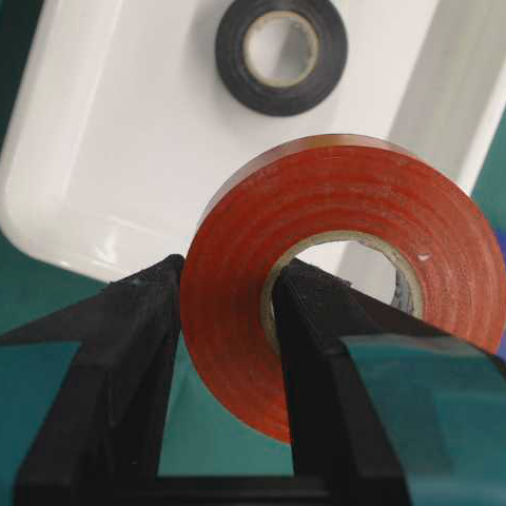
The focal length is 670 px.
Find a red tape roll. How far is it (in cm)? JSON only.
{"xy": [320, 187], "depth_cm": 14.1}
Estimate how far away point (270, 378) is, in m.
0.155
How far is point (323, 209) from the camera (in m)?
0.143
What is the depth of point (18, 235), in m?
0.338
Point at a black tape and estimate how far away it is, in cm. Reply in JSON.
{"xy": [274, 100], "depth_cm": 34.7}
